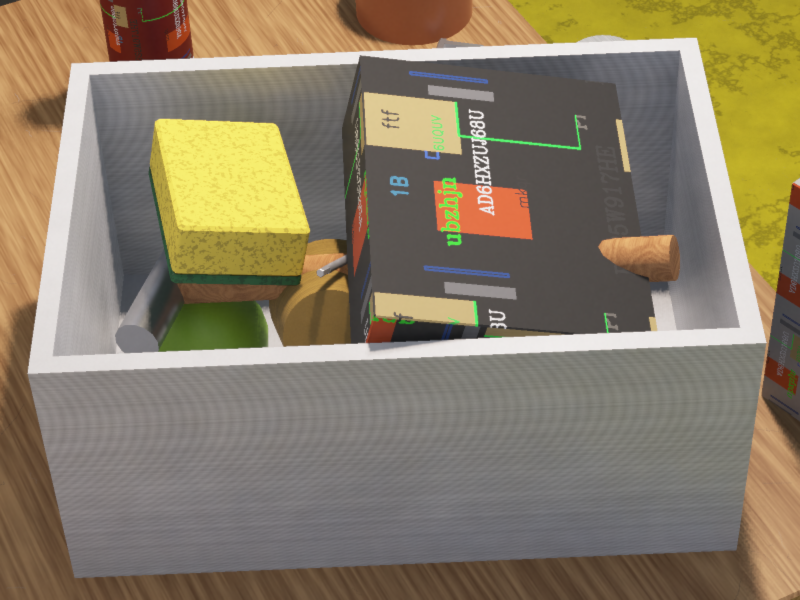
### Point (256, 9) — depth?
152.9cm

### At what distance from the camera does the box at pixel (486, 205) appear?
108.6cm

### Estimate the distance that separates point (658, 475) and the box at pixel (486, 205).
17.6cm

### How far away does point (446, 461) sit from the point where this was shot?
107.9cm

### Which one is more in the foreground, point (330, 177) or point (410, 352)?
Point (410, 352)

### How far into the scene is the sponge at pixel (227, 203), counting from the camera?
111.6cm

